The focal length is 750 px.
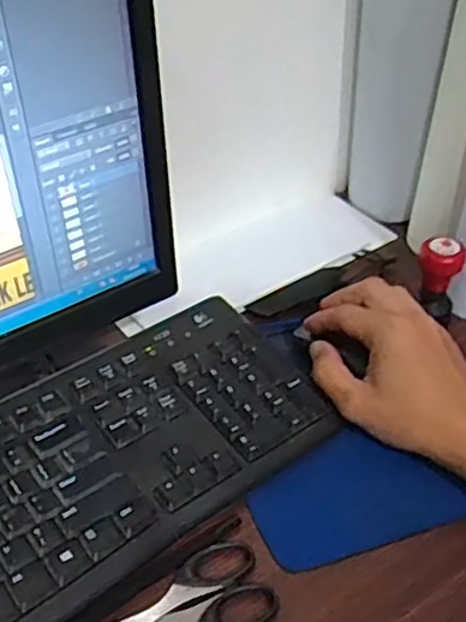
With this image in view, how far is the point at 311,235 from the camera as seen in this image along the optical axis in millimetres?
723

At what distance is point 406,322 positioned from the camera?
1.633 ft

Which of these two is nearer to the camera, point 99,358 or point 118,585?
point 118,585

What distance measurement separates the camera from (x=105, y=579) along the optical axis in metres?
0.419

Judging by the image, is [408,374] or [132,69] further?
[408,374]

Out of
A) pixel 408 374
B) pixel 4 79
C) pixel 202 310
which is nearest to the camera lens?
pixel 4 79

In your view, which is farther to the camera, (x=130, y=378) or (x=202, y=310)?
(x=202, y=310)

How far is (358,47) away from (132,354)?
1.090ft

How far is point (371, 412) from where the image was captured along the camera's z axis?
497 millimetres

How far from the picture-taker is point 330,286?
2.121 feet

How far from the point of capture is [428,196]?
2.211 feet

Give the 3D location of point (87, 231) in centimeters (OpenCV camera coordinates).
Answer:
(-8.7, -4.7, 45.4)

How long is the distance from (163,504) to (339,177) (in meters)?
0.412

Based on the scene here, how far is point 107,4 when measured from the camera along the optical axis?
15.74 inches

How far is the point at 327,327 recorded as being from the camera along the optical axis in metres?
0.545

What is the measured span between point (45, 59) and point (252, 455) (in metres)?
0.263

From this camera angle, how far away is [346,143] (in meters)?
0.727

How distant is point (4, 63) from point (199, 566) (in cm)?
29.3

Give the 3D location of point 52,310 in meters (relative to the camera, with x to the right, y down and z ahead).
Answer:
(-0.112, 0.001, 0.467)

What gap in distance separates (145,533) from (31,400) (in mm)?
125

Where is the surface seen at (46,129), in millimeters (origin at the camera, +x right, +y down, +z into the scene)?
(-99, -95, 408)

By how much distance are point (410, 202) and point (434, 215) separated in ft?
0.147

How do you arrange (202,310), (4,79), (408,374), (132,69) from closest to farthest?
(4,79)
(132,69)
(408,374)
(202,310)
